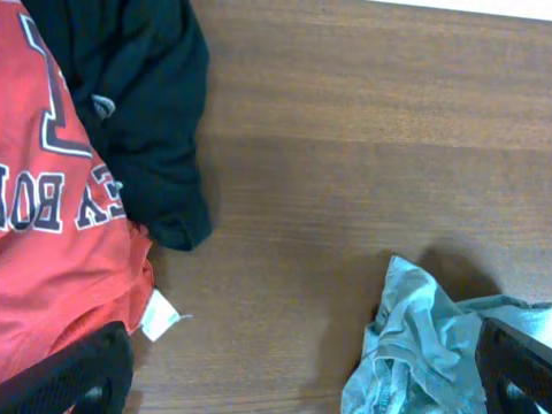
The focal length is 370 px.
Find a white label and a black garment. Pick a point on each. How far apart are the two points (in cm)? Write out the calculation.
White label: at (161, 316), depth ≈ 33.7 cm
Black garment: at (125, 44), depth ≈ 29.9 cm
Offset across the image ≈ 23.1 cm
Depth offset = 33.7 - 29.9 = 3.8 cm
Straight-line distance = sqrt(offset across the image^2 + depth offset^2) = sqrt(23.1^2 + 3.8^2) = 23.4 cm
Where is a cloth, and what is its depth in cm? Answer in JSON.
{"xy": [416, 375], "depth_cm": 31.1}
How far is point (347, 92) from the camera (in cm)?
37.7
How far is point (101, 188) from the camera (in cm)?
29.2
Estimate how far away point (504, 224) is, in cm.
39.4
